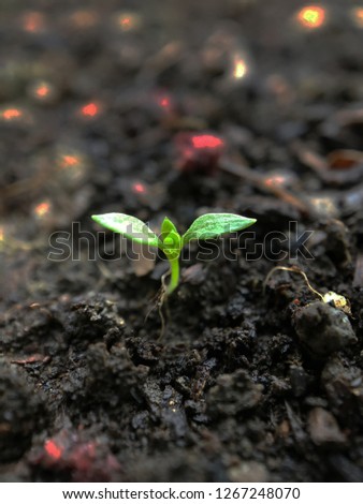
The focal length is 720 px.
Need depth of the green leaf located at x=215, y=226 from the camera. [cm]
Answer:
13.5
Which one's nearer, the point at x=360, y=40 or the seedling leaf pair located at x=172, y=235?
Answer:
seedling leaf pair located at x=172, y=235
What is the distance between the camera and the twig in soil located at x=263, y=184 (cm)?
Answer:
17.4
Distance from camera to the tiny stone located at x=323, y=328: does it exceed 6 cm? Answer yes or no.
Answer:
yes
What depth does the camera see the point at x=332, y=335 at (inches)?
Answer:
5.1
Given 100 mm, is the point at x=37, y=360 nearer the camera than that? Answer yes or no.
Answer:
no
